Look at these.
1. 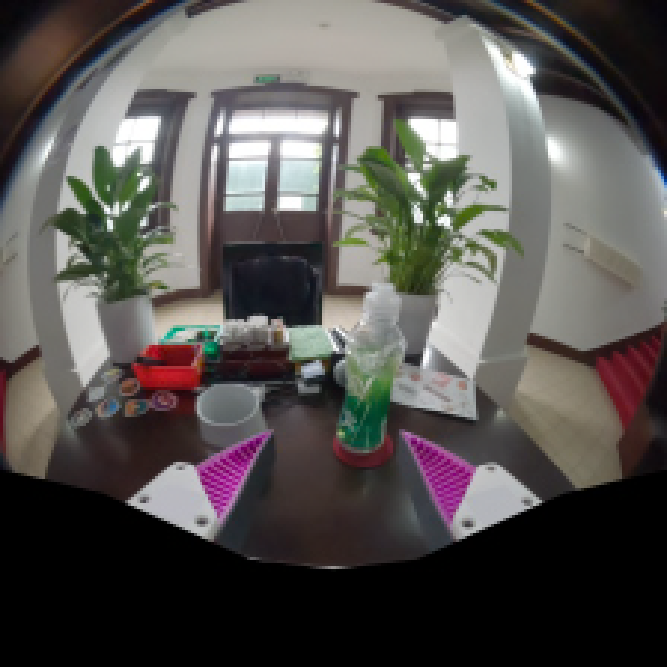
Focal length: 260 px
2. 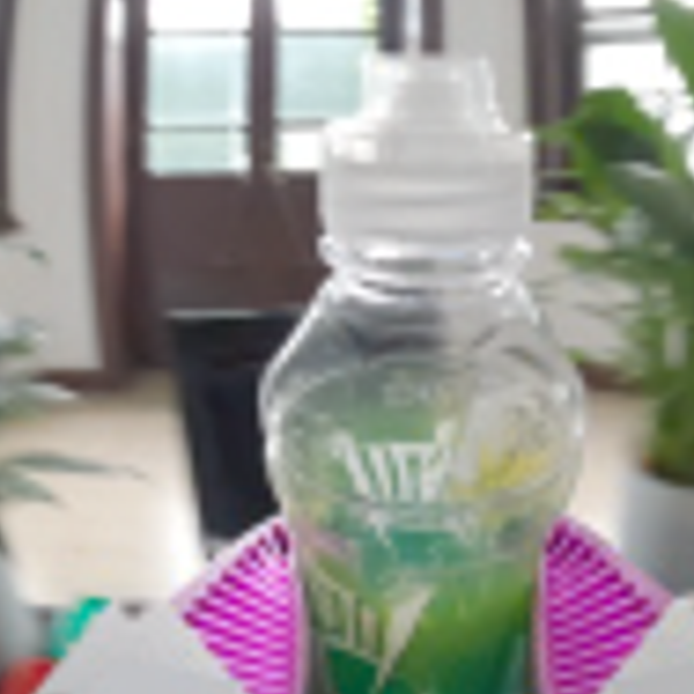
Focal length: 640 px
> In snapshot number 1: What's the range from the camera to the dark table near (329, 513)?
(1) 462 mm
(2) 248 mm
2
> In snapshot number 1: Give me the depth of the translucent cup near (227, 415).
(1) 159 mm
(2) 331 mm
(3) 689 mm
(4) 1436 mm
2
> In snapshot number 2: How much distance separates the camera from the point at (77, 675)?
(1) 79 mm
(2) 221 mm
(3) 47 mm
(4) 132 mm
1
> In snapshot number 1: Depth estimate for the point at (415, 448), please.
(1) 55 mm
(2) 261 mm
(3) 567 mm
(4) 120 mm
4
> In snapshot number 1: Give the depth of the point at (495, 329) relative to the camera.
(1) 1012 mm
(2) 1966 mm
1
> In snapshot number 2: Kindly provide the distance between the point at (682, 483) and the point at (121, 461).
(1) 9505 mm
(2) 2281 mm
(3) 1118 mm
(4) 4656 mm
2
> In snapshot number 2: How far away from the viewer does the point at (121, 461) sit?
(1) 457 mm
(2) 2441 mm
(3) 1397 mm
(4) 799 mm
2
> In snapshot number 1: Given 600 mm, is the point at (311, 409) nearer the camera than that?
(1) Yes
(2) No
1
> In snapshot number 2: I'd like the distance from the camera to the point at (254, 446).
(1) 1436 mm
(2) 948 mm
2
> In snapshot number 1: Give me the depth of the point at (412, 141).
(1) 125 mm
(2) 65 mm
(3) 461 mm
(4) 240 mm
3
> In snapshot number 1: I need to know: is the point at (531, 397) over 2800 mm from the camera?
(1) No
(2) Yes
1
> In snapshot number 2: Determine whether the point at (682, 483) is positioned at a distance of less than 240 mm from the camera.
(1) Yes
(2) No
2
